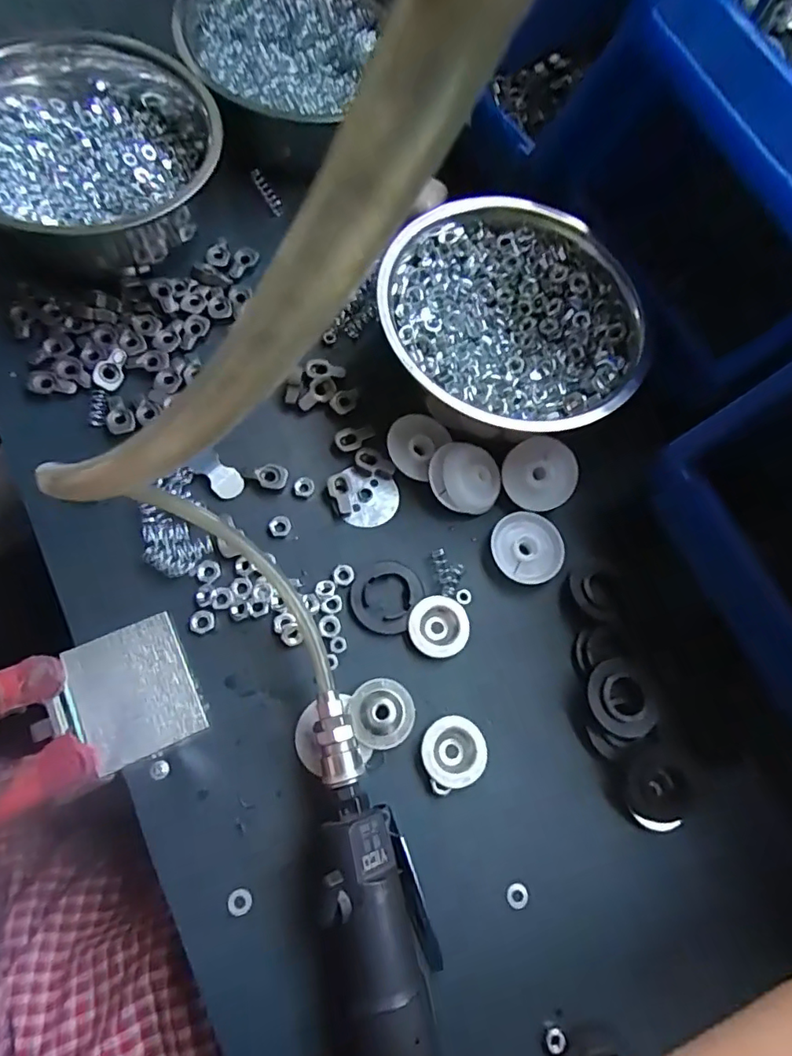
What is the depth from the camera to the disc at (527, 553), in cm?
37.6
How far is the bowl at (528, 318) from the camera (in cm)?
38.6
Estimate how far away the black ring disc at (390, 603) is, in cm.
36.0
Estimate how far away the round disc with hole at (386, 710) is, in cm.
33.0
